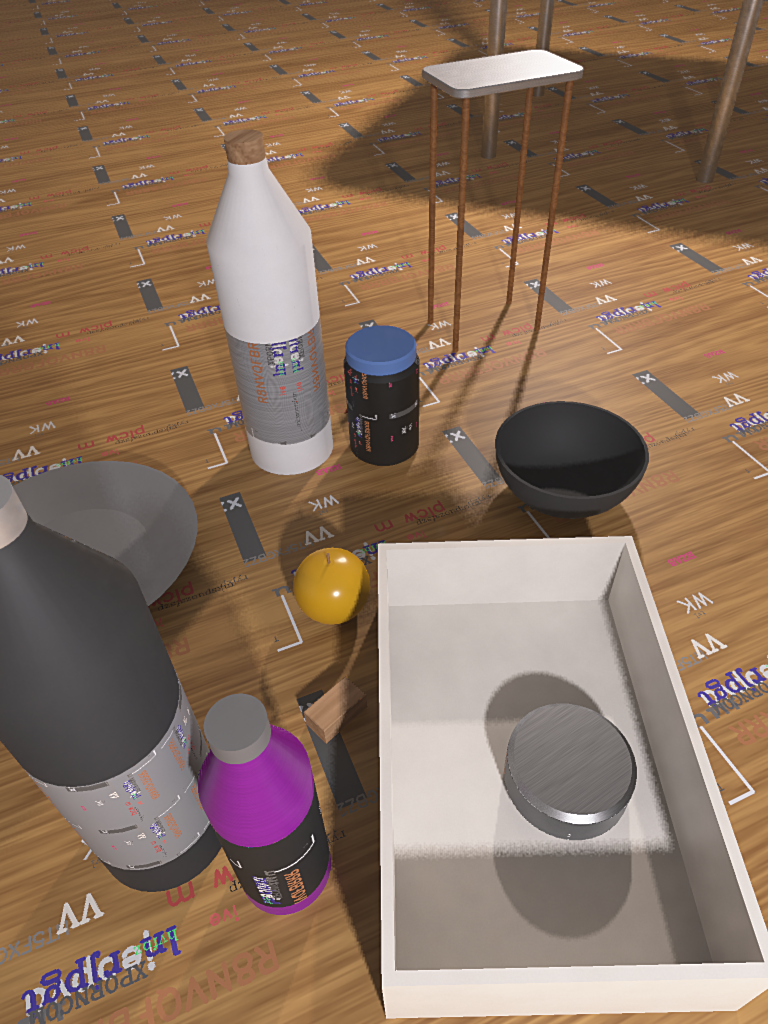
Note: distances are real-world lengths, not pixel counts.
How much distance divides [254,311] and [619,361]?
1.533ft

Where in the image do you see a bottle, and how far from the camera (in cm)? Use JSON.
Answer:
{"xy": [264, 806], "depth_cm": 36.3}

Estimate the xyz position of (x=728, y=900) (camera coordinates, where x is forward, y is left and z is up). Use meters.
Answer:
(0.408, -0.192, -0.217)

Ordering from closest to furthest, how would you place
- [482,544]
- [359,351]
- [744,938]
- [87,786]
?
[87,786] < [744,938] < [482,544] < [359,351]

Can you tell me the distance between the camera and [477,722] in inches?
21.49

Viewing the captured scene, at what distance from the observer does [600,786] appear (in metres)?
0.47

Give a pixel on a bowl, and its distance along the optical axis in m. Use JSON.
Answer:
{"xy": [570, 458], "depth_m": 0.742}

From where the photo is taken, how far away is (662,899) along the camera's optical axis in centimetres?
45.7

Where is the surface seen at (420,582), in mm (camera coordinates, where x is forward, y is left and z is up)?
(603, -30, -58)

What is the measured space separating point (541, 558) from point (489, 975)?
0.983 ft

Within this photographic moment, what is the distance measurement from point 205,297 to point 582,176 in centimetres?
70.6

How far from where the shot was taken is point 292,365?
66.2 centimetres

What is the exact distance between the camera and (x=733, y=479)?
2.381ft

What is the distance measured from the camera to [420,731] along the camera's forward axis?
1.779 ft

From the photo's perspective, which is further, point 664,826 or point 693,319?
point 693,319

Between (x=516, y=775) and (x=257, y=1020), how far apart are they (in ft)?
0.68

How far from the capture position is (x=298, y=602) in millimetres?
596

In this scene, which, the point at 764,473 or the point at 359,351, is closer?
the point at 359,351

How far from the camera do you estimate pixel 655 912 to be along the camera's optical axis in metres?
0.45
